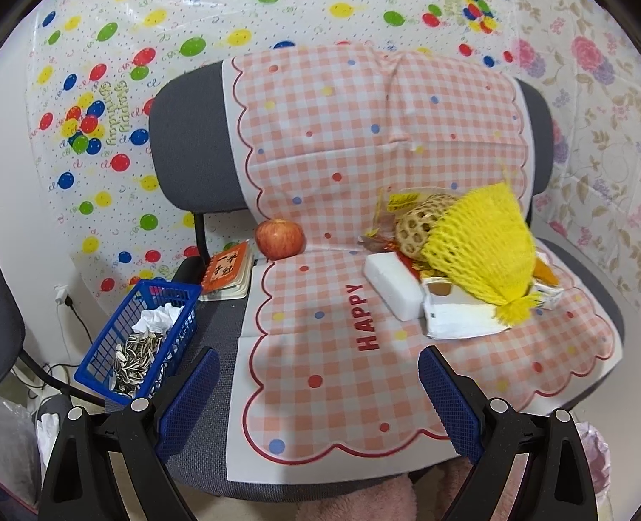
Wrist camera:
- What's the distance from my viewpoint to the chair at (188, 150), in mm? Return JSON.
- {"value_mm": 373}
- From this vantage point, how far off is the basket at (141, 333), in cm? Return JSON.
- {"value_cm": 26.0}
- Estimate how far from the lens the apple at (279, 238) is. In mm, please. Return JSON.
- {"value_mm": 415}
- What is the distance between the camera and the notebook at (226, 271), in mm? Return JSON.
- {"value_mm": 374}
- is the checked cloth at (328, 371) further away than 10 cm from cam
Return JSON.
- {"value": true}
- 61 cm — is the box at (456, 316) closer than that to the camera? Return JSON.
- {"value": true}
